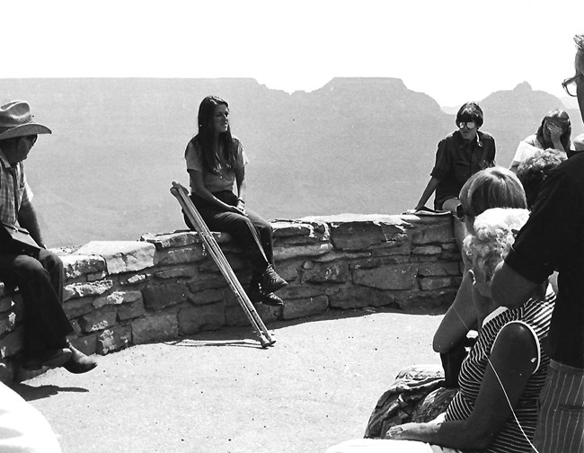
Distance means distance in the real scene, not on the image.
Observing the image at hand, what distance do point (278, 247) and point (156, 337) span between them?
1262 millimetres

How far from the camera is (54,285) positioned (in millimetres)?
4742

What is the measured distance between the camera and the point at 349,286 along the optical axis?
6.76 meters

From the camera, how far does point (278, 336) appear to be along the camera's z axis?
590 centimetres

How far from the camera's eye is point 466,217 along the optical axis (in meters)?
2.94

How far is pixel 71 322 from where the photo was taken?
16.9ft

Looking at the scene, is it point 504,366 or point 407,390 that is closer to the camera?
point 504,366

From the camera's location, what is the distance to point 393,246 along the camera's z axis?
6.84 meters

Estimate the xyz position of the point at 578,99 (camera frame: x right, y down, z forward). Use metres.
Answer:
(0.69, -0.31, 1.84)

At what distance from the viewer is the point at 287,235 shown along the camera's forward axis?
6.34 meters

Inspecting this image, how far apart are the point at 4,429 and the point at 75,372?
3.62 meters

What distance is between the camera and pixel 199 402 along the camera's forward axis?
4.45 m

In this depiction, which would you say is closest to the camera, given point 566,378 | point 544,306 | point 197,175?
point 566,378

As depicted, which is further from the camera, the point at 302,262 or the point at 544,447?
the point at 302,262

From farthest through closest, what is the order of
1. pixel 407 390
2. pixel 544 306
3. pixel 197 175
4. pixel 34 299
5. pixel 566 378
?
pixel 197 175 → pixel 34 299 → pixel 407 390 → pixel 544 306 → pixel 566 378

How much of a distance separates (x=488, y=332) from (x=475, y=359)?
9cm

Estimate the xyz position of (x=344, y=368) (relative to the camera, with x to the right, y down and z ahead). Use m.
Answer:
(0.35, 0.95, 5.15)

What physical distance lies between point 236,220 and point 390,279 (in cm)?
167

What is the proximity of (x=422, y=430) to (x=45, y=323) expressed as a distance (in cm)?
291

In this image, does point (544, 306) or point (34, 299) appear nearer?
point (544, 306)

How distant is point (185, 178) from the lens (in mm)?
22406

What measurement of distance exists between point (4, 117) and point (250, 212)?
2.19 m

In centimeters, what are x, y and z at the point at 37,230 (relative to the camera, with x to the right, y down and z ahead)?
(-167, 3, 502)
